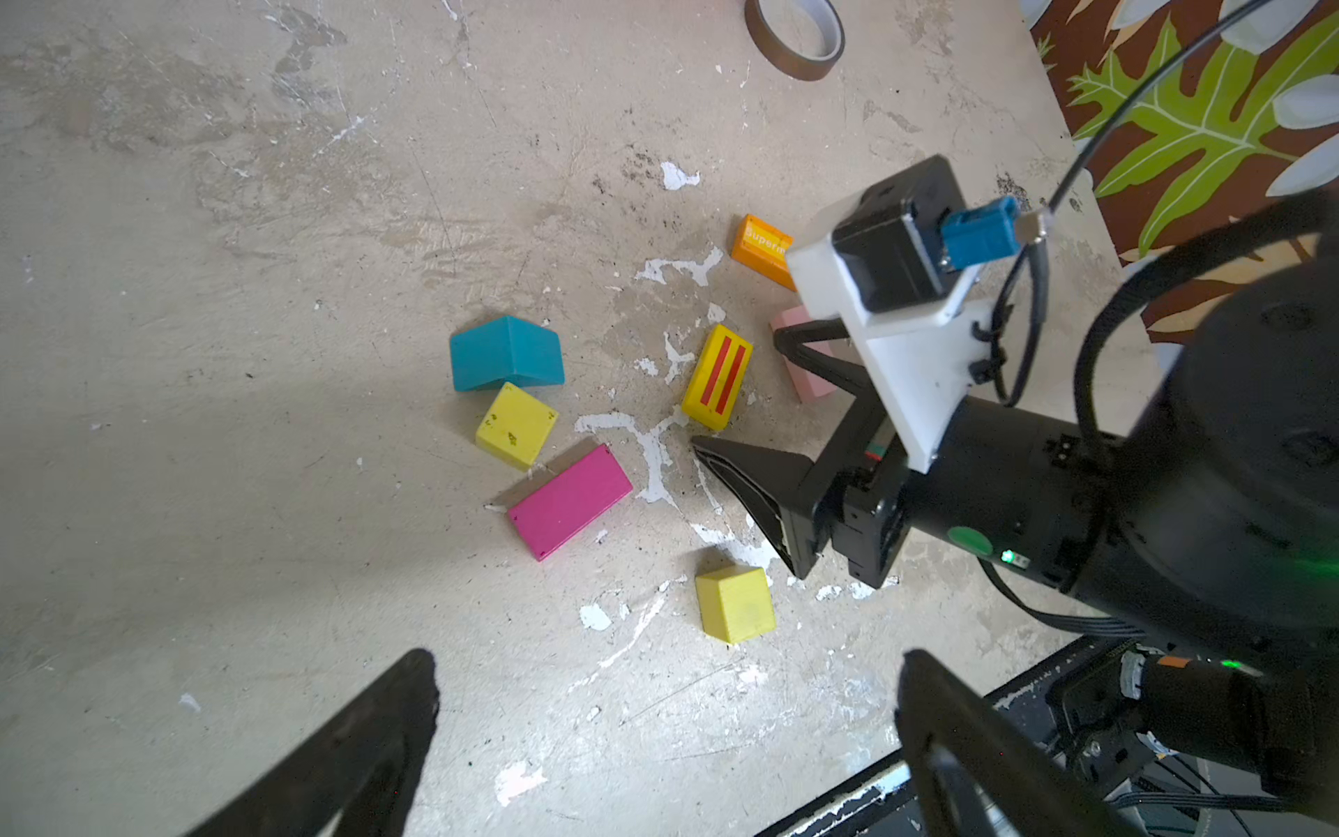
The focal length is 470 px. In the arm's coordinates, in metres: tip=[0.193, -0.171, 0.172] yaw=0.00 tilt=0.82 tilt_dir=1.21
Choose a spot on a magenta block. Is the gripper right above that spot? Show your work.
Magenta block: pixel (560, 510)
Where the gripper would land: (548, 611)
Error right in the picture ≈ 0.001 m
Error up in the picture ≈ 0.046 m
Picture right, in the arm's axes = (cos(yaw), sin(yaw)) = (cos(0.00), sin(0.00)) = (1.000, 0.000)
Picture up, in the arm's axes = (-sin(yaw), cos(yaw)) = (0.000, 1.000)
Move = error right × picture right + error up × picture up = 0.001 × (1.000, 0.000) + 0.046 × (0.000, 1.000) = (0.001, 0.046) m
Target = tip + move = (0.193, -0.171) + (0.001, 0.046) = (0.194, -0.125) m
Distance to move = √(0.001² + 0.046²) = 0.046 m
Lined up (within 0.02 m)? 0.046 ≥ 0.02, so no
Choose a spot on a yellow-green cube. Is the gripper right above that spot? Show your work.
Yellow-green cube: pixel (513, 431)
Where the gripper would land: (548, 611)
Error right in the picture ≈ -0.026 m
Error up in the picture ≈ 0.079 m
Picture right, in the arm's axes = (cos(yaw), sin(yaw)) = (cos(0.00), sin(0.00)) = (1.000, 0.000)
Picture up, in the arm's axes = (-sin(yaw), cos(yaw)) = (0.000, 1.000)
Move = error right × picture right + error up × picture up = -0.026 × (1.000, 0.000) + 0.079 × (0.000, 1.000) = (-0.026, 0.079) m
Target = tip + move = (0.193, -0.171) + (-0.026, 0.079) = (0.167, -0.092) m
Distance to move = √((-0.026)² + 0.079²) = 0.083 m
Lined up (within 0.02 m)? 0.083 ≥ 0.02, so no
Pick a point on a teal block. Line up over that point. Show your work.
Teal block: pixel (509, 350)
Where the gripper would land: (548, 611)
Error right in the picture ≈ -0.031 m
Error up in the picture ≈ 0.117 m
Picture right, in the arm's axes = (cos(yaw), sin(yaw)) = (cos(0.00), sin(0.00)) = (1.000, 0.000)
Picture up, in the arm's axes = (-sin(yaw), cos(yaw)) = (0.000, 1.000)
Move = error right × picture right + error up × picture up = -0.031 × (1.000, 0.000) + 0.117 × (0.000, 1.000) = (-0.031, 0.117) m
Target = tip + move = (0.193, -0.171) + (-0.031, 0.117) = (0.162, -0.054) m
Distance to move = √((-0.031)² + 0.117²) = 0.121 m
Lined up before moving (within 0.02 m)? 0.121 ≥ 0.02, so no
